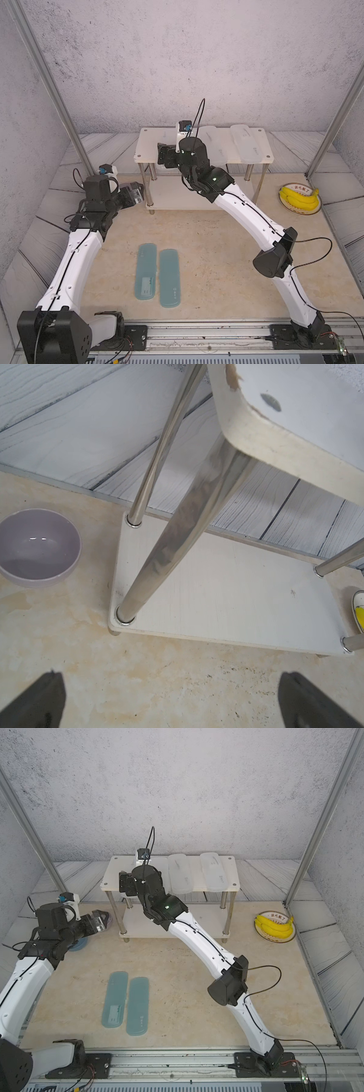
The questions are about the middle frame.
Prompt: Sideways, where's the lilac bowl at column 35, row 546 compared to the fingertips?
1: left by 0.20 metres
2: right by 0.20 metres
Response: 1

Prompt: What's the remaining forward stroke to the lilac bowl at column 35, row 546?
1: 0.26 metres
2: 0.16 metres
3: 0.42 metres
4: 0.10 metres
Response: 1

